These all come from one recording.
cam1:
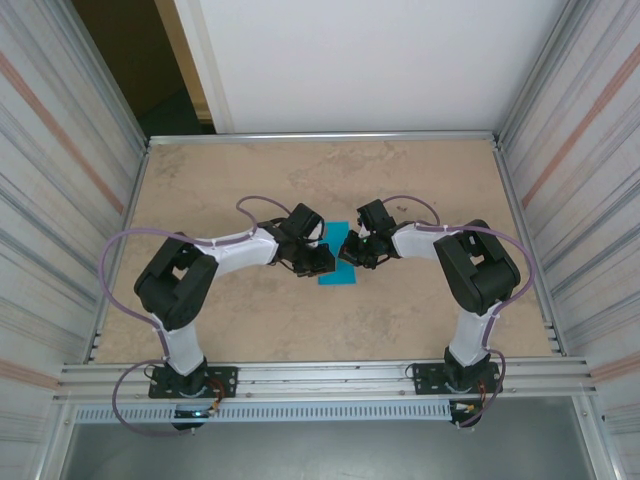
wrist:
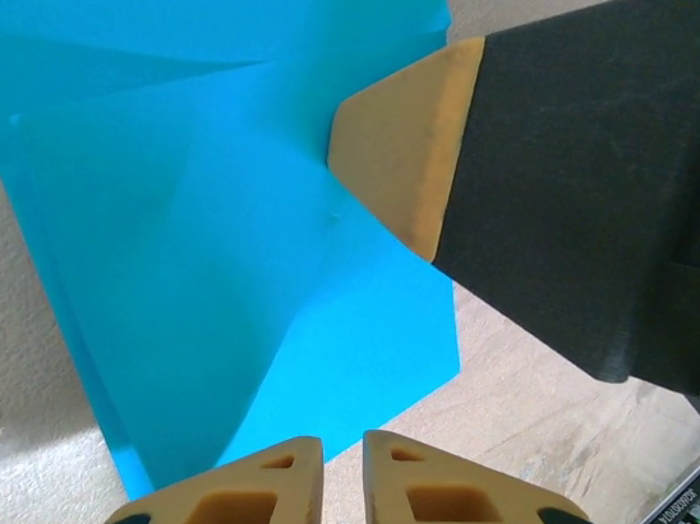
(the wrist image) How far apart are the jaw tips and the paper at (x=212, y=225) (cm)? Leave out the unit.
5.1
